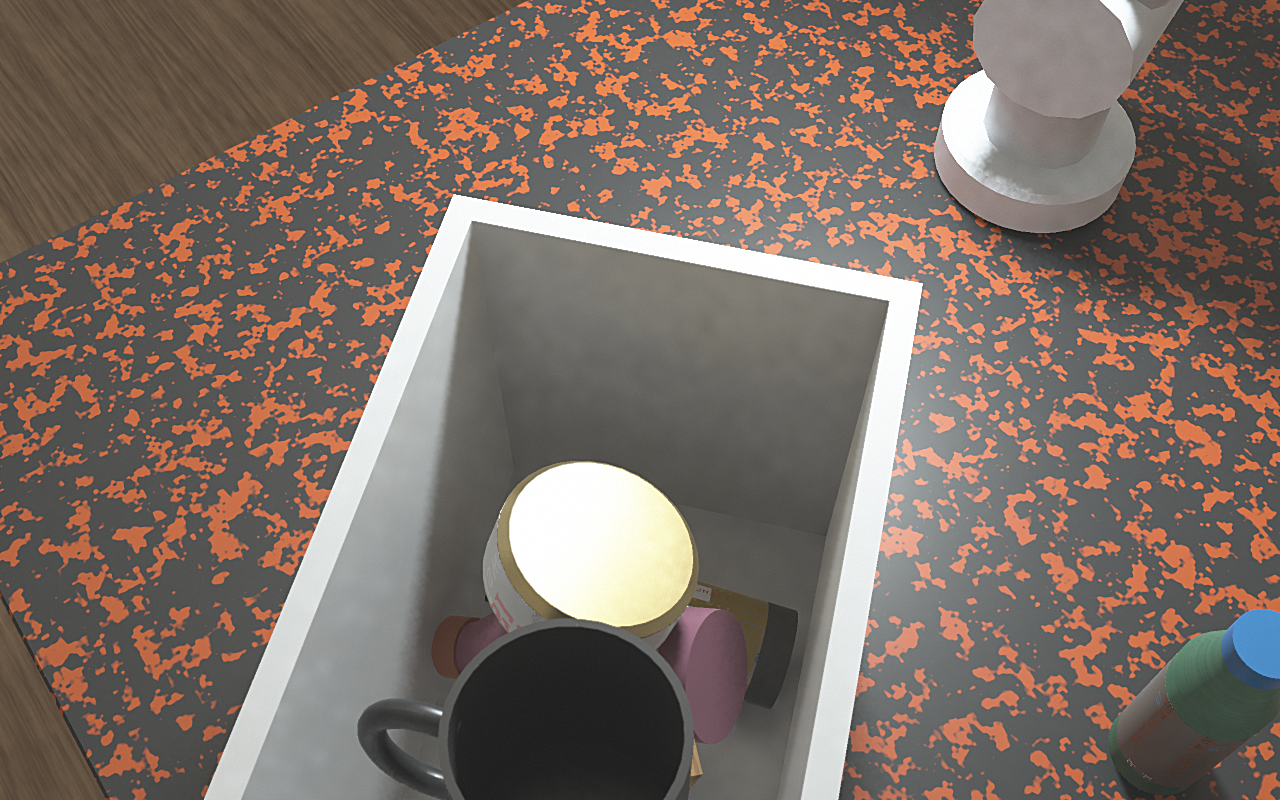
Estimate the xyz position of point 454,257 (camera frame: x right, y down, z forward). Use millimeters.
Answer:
(-76, -59, 547)

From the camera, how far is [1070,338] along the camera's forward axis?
0.79 metres

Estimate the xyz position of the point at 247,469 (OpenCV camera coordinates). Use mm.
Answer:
(-221, 39, 745)

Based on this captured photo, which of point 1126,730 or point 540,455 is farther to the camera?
point 540,455

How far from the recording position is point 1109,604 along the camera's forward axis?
702 mm

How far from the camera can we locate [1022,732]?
665mm

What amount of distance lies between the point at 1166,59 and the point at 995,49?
0.24 meters

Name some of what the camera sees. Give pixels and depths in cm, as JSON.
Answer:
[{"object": "bottle", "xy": [1200, 706], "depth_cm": 56.6}]

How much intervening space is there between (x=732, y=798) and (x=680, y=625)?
13.7 centimetres

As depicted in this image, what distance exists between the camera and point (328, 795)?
0.52 m

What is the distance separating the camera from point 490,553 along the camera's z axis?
1.747 feet

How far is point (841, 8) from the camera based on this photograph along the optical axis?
3.085 feet

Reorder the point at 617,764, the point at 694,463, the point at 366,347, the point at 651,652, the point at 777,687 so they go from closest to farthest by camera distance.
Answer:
1. the point at 651,652
2. the point at 617,764
3. the point at 777,687
4. the point at 694,463
5. the point at 366,347

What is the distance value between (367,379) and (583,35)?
12.18 inches

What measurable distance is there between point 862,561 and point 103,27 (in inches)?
82.71

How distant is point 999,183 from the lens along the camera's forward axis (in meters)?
0.81

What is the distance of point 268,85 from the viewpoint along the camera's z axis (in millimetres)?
2138

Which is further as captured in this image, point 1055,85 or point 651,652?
point 1055,85
